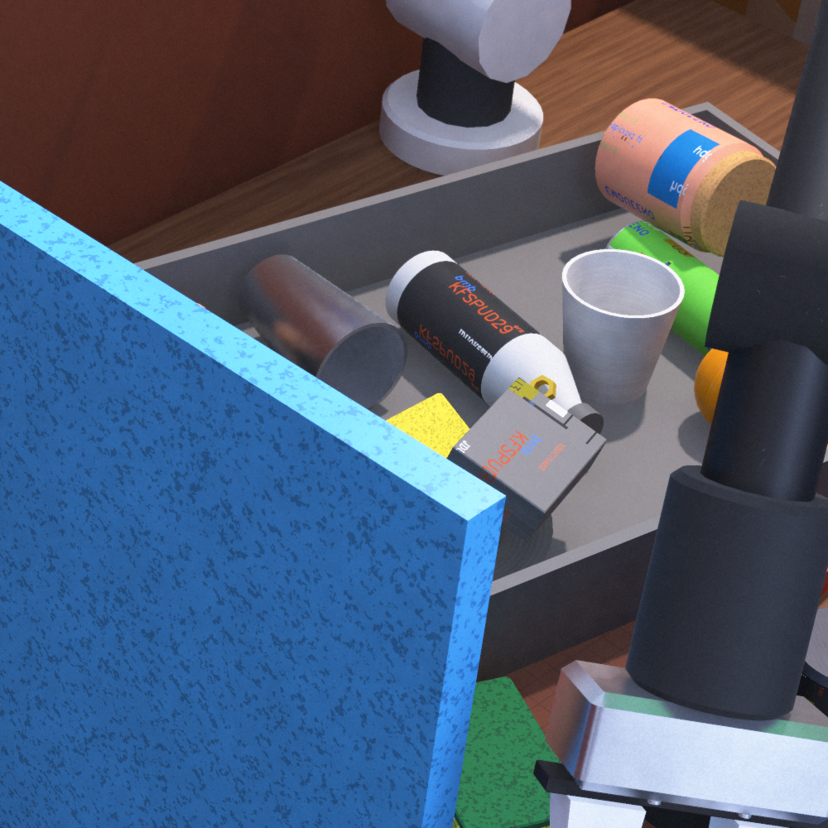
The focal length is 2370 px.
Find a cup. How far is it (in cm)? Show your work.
Location: (613, 341)
Edges: (623, 250), (623, 403)
Apparent span = 403 − 250 = 153 px
Real span ≈ 11.0 cm
Depth = focal length × real span ÷ apparent span = 2370 × 11.0 ÷ 153 = 170.4 cm
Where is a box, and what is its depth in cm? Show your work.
Location: (527, 454)
Edges: (479, 418), (568, 493)
Apparent span = √((568 − 479)² + (493 − 418)²) = 116 px
Real span ≈ 7.4 cm
Depth = focal length × real span ÷ apparent span = 2370 × 7.4 ÷ 116 = 151.2 cm
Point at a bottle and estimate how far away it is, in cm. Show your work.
Location: (478, 334)
Edges: (469, 387), (525, 321)
Apparent span = √((525 − 469)² + (387 − 321)²) = 87 px
Real span ≈ 6.1 cm
Depth = focal length × real span ÷ apparent span = 2370 × 6.1 ÷ 87 = 166.2 cm
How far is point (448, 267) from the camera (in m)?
1.70
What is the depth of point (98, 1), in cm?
168.8
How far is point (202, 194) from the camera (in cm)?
188.6
